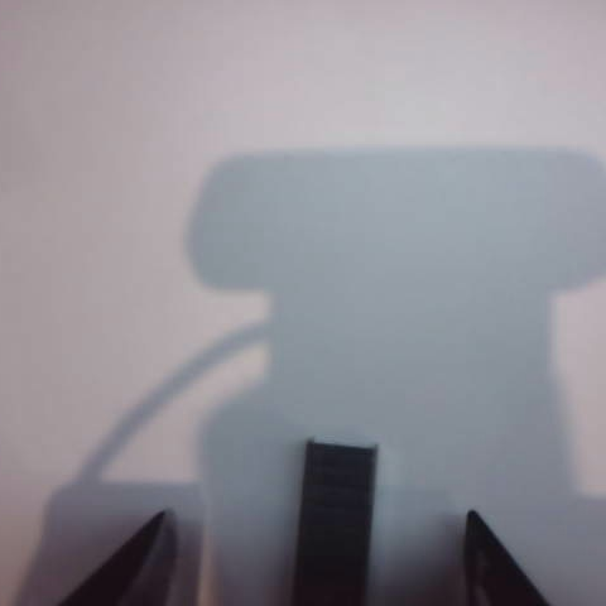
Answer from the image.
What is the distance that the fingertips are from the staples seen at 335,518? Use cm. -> 0.4 cm
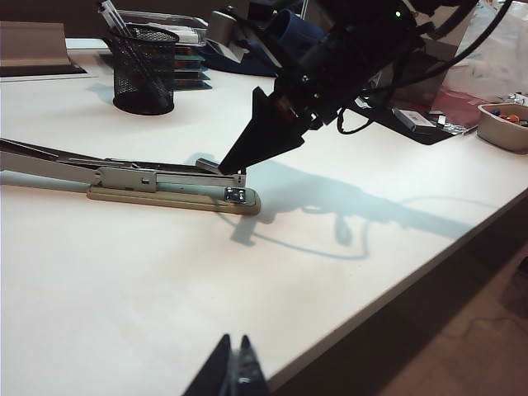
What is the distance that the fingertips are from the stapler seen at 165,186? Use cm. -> 28.7 cm
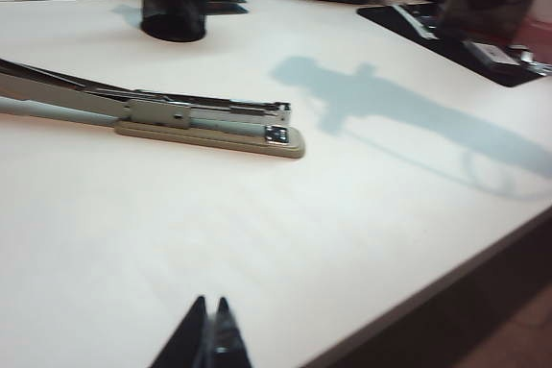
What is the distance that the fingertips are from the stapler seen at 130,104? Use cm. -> 28.4 cm
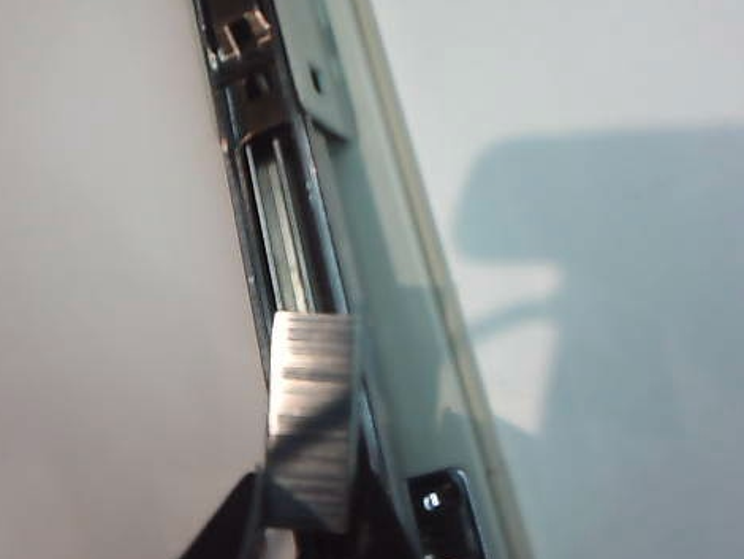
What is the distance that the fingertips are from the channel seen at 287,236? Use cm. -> 4.6 cm
